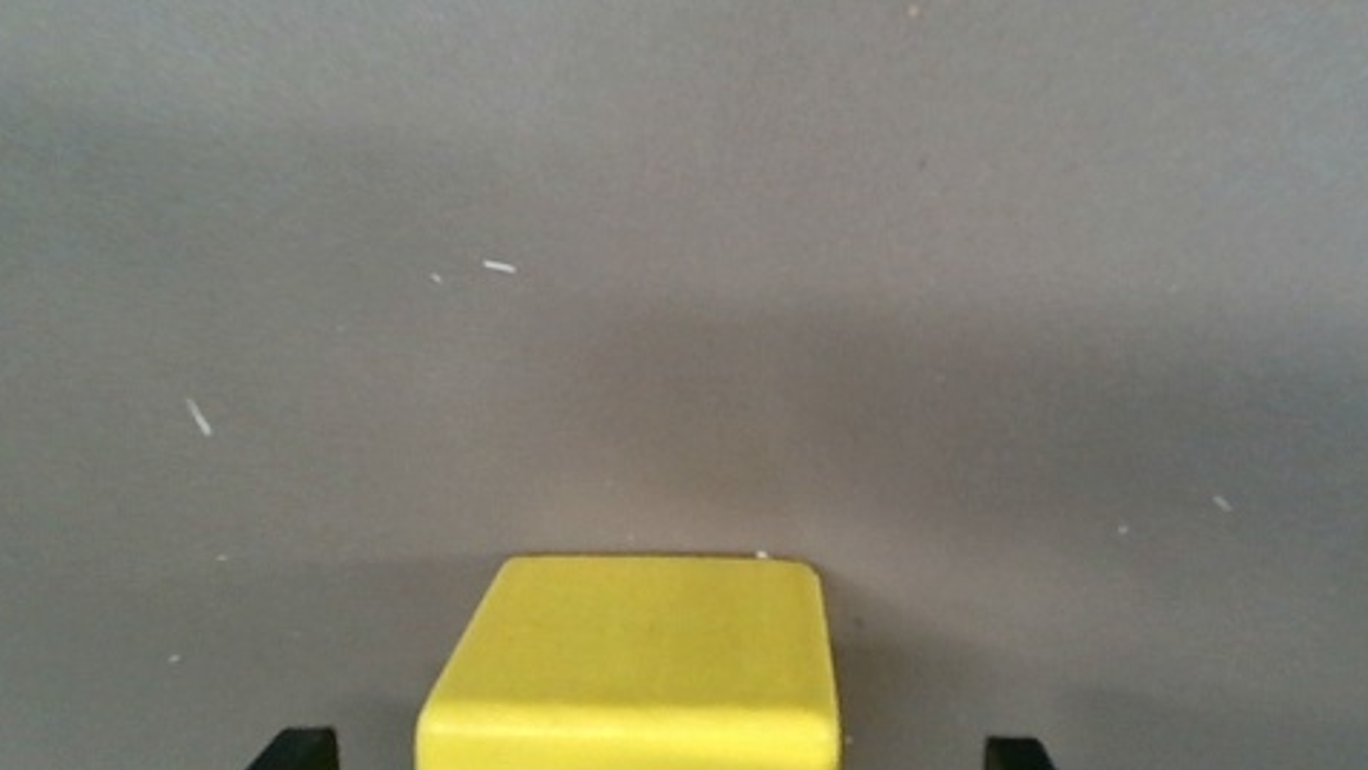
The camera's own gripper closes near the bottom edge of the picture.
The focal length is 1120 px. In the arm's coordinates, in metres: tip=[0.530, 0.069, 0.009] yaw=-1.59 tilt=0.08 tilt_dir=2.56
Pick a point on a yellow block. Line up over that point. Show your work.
Yellow block: pixel (627, 722)
Going straight down, the gripper lands at: (672, 765)
Error right in the image ≈ -0.001 m
Error up in the image ≈ 0.023 m
Image right, in the arm's axes = (cos(yaw), sin(yaw)) = (cos(-1.59), sin(-1.59)) = (-0.019, -1.000)
Image up, in the arm's axes = (-sin(yaw), cos(yaw)) = (1.000, -0.019)
Move = error right × image right + error up × image up = -0.001 × (-0.019, -1.000) + 0.023 × (1.000, -0.019) = (0.023, 0.001) m
New position = tip + move = (0.530, 0.069) + (0.023, 0.001) = (0.553, 0.070) m
Distance to move = √(0.023² + 0.001²) = 0.023 m
Lined up before moving (within 0.02 m)? 0.023 ≥ 0.02, so no
